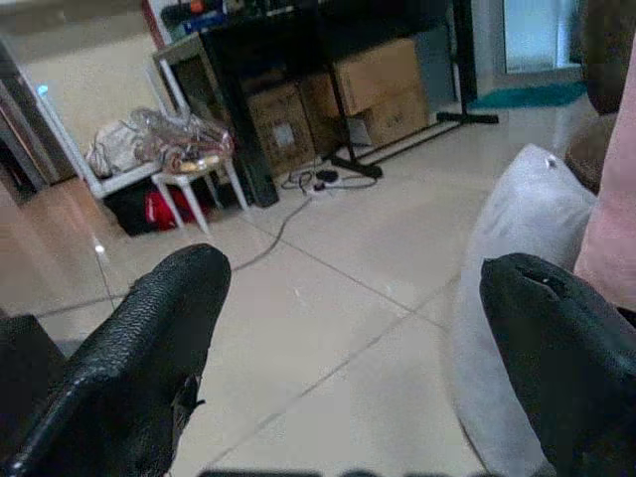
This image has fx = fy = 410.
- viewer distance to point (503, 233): 47.7 centimeters
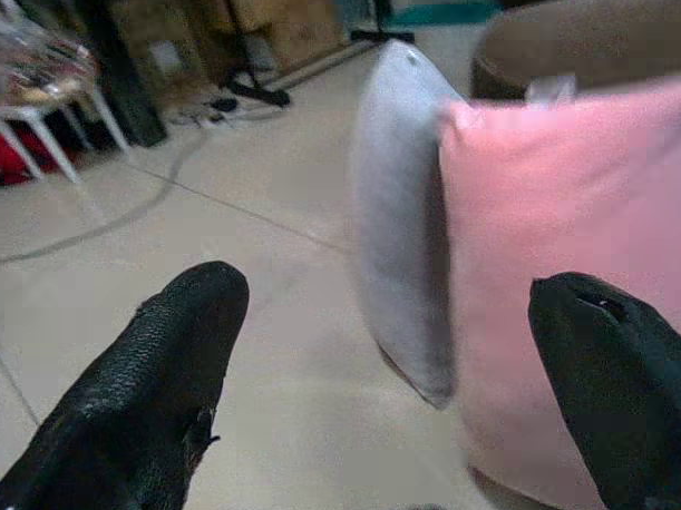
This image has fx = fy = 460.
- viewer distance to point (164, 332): 6.9 centimeters
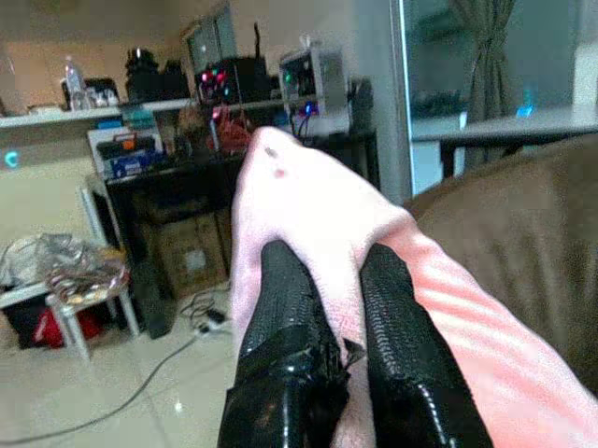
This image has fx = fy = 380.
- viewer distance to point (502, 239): 54.3 centimeters
